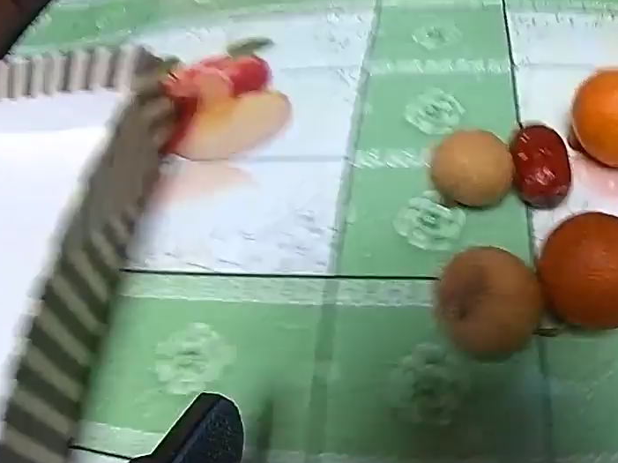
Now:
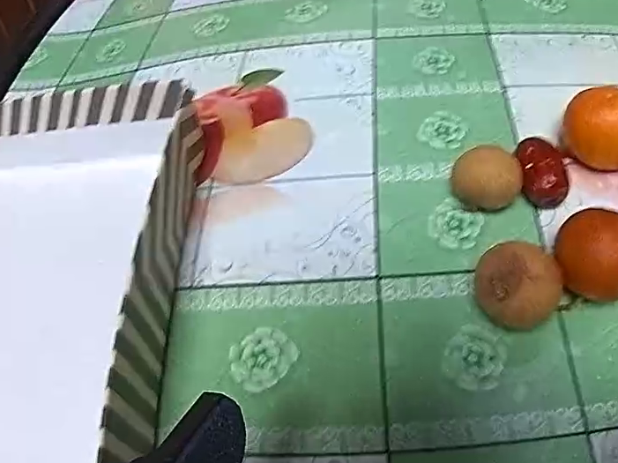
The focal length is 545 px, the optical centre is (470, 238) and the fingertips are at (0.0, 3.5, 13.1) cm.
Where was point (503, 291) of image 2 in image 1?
[460, 307]
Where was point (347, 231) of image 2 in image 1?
[308, 221]
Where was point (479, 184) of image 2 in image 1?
[459, 175]
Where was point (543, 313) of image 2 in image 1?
[516, 338]
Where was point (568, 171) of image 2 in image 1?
[572, 166]
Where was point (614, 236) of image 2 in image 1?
[612, 249]
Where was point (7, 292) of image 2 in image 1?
out of view
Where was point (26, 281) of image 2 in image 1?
out of view
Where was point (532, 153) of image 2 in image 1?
[528, 143]
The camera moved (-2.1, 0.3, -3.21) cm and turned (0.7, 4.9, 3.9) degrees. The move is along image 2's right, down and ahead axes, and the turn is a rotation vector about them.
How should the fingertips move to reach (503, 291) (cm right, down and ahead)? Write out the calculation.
In image 1: (460, 307)
Lens distortion: small
Without the rotation = (460, 307) rotated by (-0.7, -4.9, -3.9) degrees = (418, 316)
Parallax in x = 418 - 503 = -85 px
Pixels from centre = 418 - 470 = -52 px
Depth = (focal length · move right - pixels from centre · move ahead) / parallax = (545 · (-2.1) - (-52) · (-3.21)) / (-85) = (-1144.5 - 166.92) / (-85) = -1311.42 / (-85) = 15.4 cm
Right of the camera = (x - centre x) · depth / focal length = (503 - 470) · 15.4 / 545 = 0.9 cm
Down from the camera = (y - centre y) · depth / focal length = (291 - 238) · 15.4 / 545 = 1.5 cm
From the fingertips = (right, down, depth) - fingertips = (0.9, 1.5, 15.4) - (0.0, 3.5, 13.1) = (0.9, -2.0, 2.3) cm
Would closing now pinch that exact spot? no
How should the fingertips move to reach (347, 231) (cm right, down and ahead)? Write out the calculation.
In image 1: (308, 221)
Lens distortion: small
Without the rotation = (308, 221) rotated by (-0.7, -4.9, -3.9) degrees = (255, 240)
Parallax in x = 255 - 347 = -92 px
Pixels from centre = 255 - 470 = -215 px
Depth = (focal length · move right - pixels from centre · move ahead) / parallax = (545 · (-2.1) - (-215) · (-3.21)) / (-92) = (-1144.5 - 690.15) / (-92) = -1834.65 / (-92) = 19.9 cm
Right of the camera = (x - centre x) · depth / focal length = (347 - 470) · 19.9 / 545 = -4.5 cm
Down from the camera = (y - centre y) · depth / focal length = (231 - 238) · 19.9 / 545 = -0.3 cm
From the fingertips = (right, down, depth) - fingertips = (-4.5, -0.3, 19.9) - (0.0, 3.5, 13.1) = (-4.5, -3.8, 6.8) cm
Would closing now pinch that exact spot? no
